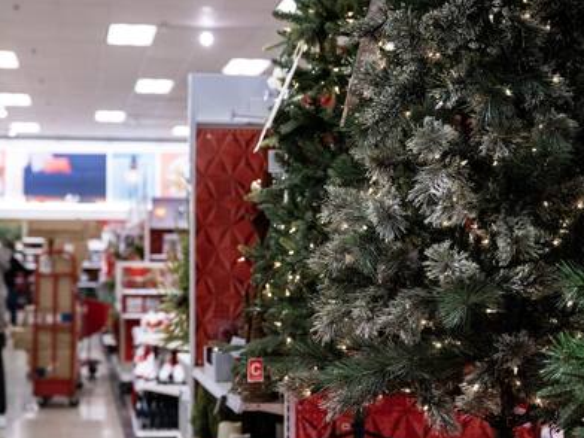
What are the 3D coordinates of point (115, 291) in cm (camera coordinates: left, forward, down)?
(194, 1118, 80)

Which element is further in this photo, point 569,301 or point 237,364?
point 237,364

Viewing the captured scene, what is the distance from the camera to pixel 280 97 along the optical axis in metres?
3.24

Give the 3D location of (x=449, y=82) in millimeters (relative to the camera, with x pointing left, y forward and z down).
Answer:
(-299, 1970, -260)

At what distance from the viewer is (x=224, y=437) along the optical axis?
403 centimetres

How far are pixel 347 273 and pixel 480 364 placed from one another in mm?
333

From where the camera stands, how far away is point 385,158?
2.07 metres

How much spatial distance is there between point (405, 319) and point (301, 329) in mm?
1201

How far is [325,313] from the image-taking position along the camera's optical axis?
213 centimetres

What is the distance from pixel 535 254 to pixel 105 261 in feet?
45.1

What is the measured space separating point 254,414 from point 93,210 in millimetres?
19328

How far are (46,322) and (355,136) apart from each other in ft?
25.5

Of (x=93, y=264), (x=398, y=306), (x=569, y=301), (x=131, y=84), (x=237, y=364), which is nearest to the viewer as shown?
(x=569, y=301)

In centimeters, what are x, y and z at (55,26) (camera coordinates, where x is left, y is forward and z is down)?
(270, 1165, -221)

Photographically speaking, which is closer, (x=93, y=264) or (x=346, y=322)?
(x=346, y=322)

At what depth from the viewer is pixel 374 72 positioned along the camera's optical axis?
2115mm

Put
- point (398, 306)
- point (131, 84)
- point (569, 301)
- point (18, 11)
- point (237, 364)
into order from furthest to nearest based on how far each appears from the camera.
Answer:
point (131, 84) > point (18, 11) > point (237, 364) > point (398, 306) > point (569, 301)

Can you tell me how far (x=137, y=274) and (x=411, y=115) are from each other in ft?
27.8

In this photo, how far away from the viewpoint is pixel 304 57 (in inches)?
133

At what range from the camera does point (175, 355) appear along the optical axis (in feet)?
23.7

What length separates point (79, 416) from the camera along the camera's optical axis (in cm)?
892

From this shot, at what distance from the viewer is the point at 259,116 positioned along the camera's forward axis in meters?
4.28
